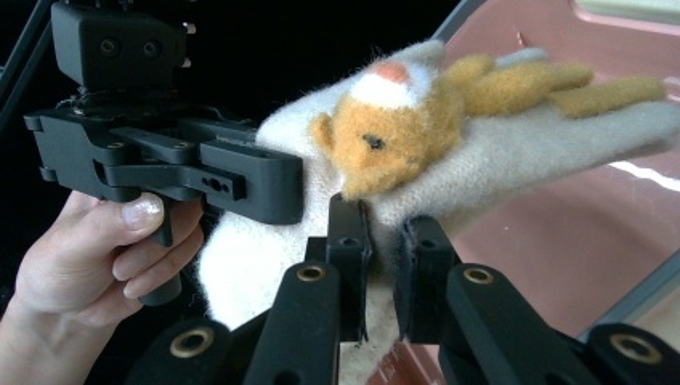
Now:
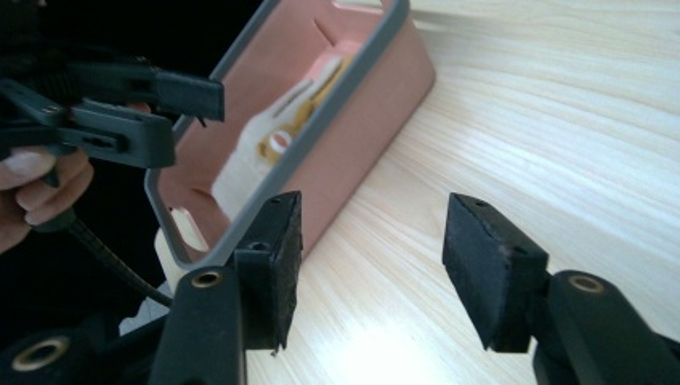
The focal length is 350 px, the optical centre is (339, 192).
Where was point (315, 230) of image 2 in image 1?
out of view
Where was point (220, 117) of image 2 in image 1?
moved
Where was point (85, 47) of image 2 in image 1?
moved
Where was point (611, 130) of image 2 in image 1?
out of view
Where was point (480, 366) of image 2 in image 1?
out of view
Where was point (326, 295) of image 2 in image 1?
out of view
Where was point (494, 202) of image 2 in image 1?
out of view
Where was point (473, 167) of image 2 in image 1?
out of view
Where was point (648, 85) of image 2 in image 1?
out of view
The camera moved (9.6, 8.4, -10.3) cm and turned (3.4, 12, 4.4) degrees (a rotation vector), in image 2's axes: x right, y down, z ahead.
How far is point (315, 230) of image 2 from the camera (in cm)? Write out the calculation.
Same point in image 1: out of view, so can't triangulate
Depth ≈ 29.7 cm
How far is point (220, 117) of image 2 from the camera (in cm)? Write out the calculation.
Same point in image 1: it moved, so can't triangulate
Depth ≈ 21.5 cm
